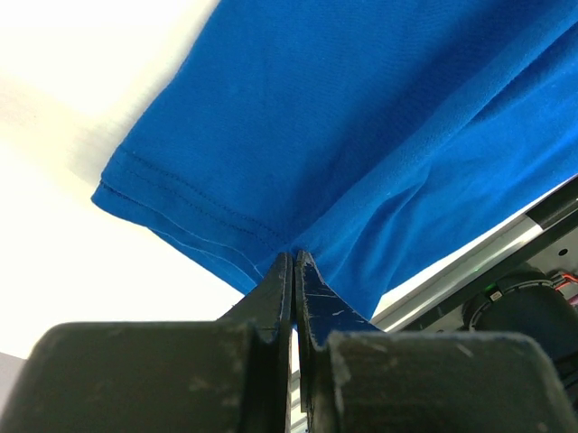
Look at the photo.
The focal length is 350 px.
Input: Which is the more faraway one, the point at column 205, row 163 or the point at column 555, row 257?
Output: The point at column 555, row 257
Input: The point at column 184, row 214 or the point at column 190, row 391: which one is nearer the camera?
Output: The point at column 190, row 391
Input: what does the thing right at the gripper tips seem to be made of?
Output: soft woven fabric
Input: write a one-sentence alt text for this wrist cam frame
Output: A black two-finger gripper reaches down to a folded blue cloth on a white surface.
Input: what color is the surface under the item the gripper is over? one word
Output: White
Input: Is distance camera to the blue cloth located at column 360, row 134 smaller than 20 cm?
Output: Yes
